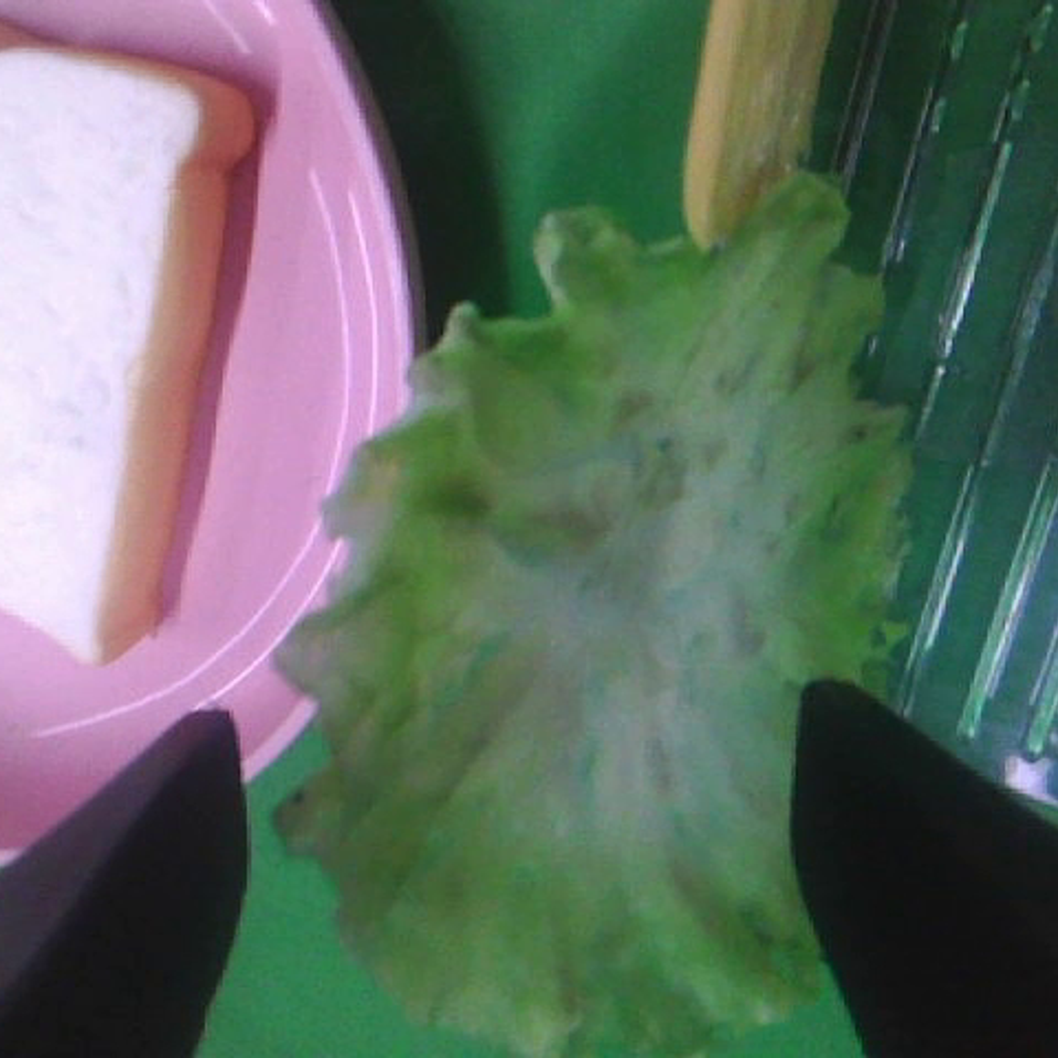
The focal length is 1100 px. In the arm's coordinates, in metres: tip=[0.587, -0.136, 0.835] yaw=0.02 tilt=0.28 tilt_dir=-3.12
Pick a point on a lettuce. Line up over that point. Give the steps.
Lettuce: pixel (609, 660)
Where the gripper would land: (533, 703)
Offset right in the image ≈ 0.007 m
Offset up in the image ≈ 0.000 m
Image right, in the arm's axes = (cos(yaw), sin(yaw)) = (cos(0.02), sin(0.02)) = (1.000, 0.020)
Image up, in the arm's axes = (-sin(yaw), cos(yaw)) = (-0.020, 1.000)
Move = offset right × image right + offset up × image up = 0.007 × (1.000, 0.020) + 0.000 × (-0.020, 1.000) = (0.007, 0.000) m
Goal = tip + move = (0.587, -0.136) + (0.007, 0.000) = (0.594, -0.136) m
Distance to move = √(0.007² + 0.000²) = 0.007 m
Lined up to begin with (within 0.02 m)? 0.007 < 0.02, so yes
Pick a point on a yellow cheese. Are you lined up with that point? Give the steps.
Yellow cheese: pixel (752, 100)
Where the gripper would land: (533, 703)
Offset right in the image ≈ 0.018 m
Offset up in the image ≈ 0.069 m
Image right, in the arm's axes = (cos(yaw), sin(yaw)) = (cos(0.02), sin(0.02)) = (1.000, 0.020)
Image up, in the arm's axes = (-sin(yaw), cos(yaw)) = (-0.020, 1.000)
Move = offset right × image right + offset up × image up = 0.018 × (1.000, 0.020) + 0.069 × (-0.020, 1.000) = (0.017, 0.069) m
Goal = tip + move = (0.587, -0.136) + (0.017, 0.069) = (0.604, -0.067) m
Distance to move = √(0.017² + 0.069²) = 0.071 m
Lined up (within 0.02 m)? 0.071 ≥ 0.02, so no
